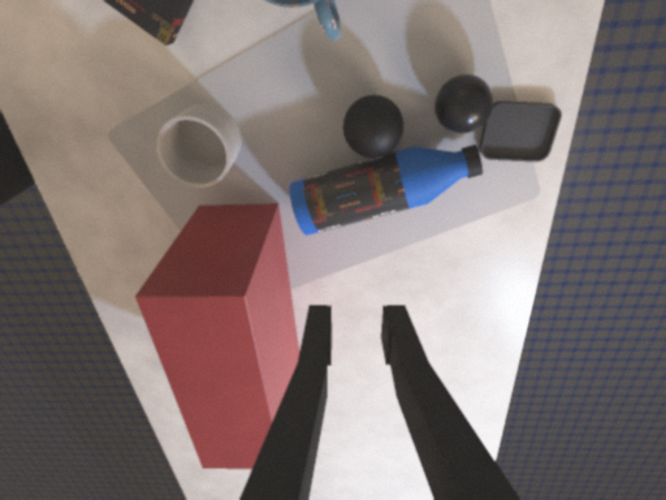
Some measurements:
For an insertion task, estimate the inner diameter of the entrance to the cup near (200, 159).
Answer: 62 mm
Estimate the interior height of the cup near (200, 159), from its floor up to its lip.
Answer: 46 mm
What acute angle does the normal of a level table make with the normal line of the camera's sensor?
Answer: 33 deg
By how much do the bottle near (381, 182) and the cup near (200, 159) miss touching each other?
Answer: 60 mm
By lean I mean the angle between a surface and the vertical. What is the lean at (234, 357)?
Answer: 90 deg
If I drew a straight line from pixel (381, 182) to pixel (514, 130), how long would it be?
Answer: 144 mm
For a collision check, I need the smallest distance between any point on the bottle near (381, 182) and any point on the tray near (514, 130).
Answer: 8 mm
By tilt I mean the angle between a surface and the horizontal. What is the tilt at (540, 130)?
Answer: 0 deg
